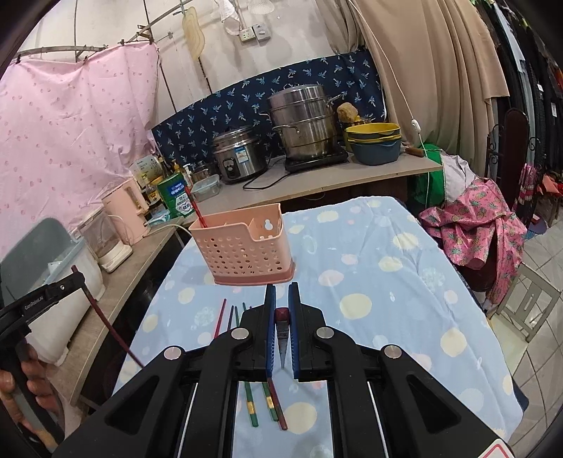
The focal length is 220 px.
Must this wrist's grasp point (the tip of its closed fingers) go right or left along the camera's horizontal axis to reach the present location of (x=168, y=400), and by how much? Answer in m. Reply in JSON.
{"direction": "left", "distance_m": 0.033}

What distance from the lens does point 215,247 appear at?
415 mm

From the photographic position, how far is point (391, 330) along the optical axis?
275 mm

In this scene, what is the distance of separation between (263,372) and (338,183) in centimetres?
72.2

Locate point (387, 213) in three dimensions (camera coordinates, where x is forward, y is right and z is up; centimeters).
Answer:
(53.1, 27.8, 6.2)

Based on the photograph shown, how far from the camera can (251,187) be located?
928 mm

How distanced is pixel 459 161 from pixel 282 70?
104.5 cm

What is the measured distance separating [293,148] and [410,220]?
0.592 metres

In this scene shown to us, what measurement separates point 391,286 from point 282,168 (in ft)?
2.762

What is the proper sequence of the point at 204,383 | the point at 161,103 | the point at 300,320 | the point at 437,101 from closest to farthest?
the point at 204,383, the point at 300,320, the point at 437,101, the point at 161,103

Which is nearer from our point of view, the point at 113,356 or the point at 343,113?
the point at 113,356

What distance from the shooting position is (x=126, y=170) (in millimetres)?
978

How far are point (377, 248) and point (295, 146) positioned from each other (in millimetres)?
616

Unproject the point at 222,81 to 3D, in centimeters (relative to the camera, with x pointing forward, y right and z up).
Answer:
(106.6, -37.5, 96.1)

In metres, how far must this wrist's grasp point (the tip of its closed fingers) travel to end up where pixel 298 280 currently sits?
0.298

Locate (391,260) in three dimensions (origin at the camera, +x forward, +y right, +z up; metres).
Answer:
(0.392, 0.214, -0.046)

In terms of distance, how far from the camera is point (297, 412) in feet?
0.706

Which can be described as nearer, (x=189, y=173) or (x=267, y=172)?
(x=267, y=172)

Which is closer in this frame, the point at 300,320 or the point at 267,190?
the point at 300,320

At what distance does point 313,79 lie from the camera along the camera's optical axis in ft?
3.163

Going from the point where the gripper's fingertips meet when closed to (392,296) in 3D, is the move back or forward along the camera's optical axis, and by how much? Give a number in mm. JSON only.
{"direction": "forward", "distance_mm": 193}

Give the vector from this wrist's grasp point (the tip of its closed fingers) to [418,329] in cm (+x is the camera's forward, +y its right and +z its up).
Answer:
(12.9, 20.0, -10.1)

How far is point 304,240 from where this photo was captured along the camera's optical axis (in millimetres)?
526

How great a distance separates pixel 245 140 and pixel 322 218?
615 mm

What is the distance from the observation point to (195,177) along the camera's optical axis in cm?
116.7

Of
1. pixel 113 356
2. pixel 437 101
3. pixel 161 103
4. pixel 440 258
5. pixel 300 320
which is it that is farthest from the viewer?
pixel 161 103

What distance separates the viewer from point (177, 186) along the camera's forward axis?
0.809 metres
